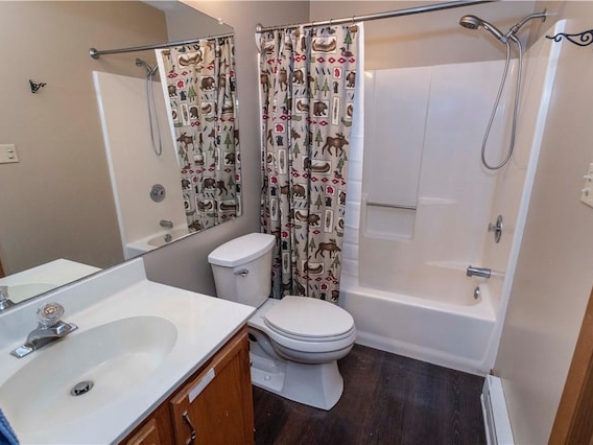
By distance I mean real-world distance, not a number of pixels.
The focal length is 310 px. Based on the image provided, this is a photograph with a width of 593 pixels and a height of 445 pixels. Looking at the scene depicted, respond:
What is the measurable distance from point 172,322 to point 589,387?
1.14 meters

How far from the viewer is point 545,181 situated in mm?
1247

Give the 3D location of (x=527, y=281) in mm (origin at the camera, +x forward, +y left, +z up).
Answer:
(1304, -1007, -256)

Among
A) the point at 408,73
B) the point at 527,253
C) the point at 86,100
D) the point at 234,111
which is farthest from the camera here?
the point at 408,73

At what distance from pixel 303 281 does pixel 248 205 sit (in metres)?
0.59

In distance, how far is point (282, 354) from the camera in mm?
1528

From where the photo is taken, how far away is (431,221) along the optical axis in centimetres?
238

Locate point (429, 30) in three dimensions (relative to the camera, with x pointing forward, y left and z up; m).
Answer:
(2.13, -0.94, 1.35)

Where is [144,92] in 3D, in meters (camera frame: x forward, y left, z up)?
(1.20, 0.59, 0.50)

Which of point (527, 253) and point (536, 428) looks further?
point (527, 253)

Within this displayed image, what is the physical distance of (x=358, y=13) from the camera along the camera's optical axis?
7.57ft

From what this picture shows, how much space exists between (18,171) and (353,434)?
1.64 metres

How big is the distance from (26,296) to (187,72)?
106 cm

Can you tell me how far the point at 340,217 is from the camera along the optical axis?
5.85 feet

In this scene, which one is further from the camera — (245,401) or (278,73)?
(278,73)

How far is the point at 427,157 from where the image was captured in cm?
229

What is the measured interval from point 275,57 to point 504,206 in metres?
1.61

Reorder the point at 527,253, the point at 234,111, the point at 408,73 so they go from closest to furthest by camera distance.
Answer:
the point at 527,253, the point at 234,111, the point at 408,73

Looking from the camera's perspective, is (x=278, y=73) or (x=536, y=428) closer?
(x=536, y=428)

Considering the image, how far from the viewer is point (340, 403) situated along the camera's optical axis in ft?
5.25

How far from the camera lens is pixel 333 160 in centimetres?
172

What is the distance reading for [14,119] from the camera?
2.79 ft

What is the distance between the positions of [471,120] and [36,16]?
7.59ft
